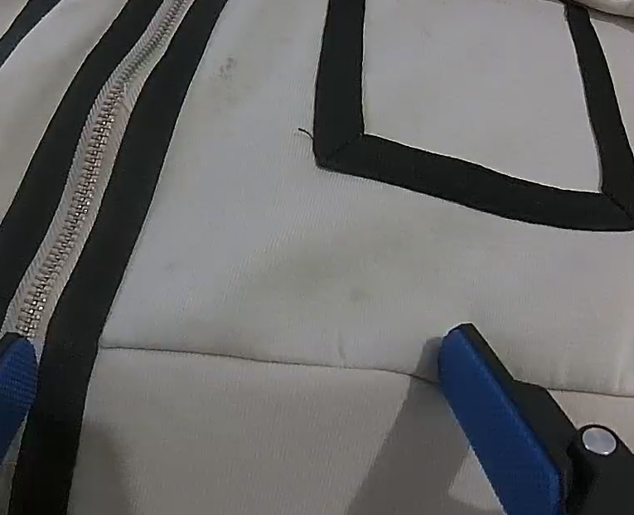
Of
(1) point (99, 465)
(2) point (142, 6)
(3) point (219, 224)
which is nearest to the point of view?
(1) point (99, 465)

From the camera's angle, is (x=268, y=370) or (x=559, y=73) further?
(x=559, y=73)

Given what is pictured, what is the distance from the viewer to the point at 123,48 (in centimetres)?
15.4

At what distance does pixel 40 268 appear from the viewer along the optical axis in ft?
0.40

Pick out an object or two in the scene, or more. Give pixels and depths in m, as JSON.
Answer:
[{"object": "jacket", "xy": [241, 164], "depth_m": 0.142}]

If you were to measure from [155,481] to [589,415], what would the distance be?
112 millimetres

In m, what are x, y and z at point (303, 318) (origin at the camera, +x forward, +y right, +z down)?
(0.126, -0.003, 0.015)

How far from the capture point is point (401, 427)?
11.8 cm

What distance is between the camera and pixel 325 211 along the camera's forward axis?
13.7 cm

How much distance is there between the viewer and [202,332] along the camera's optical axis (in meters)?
0.12

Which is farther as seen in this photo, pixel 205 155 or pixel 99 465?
pixel 205 155

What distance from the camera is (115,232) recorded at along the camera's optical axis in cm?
12.8

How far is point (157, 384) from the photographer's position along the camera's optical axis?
115mm

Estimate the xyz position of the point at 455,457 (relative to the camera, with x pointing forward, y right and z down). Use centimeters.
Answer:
(11.6, 3.5, 4.9)

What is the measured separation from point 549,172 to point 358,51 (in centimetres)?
7.6

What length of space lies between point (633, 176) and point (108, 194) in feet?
0.57

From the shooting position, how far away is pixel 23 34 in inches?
6.06

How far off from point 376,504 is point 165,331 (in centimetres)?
6.6
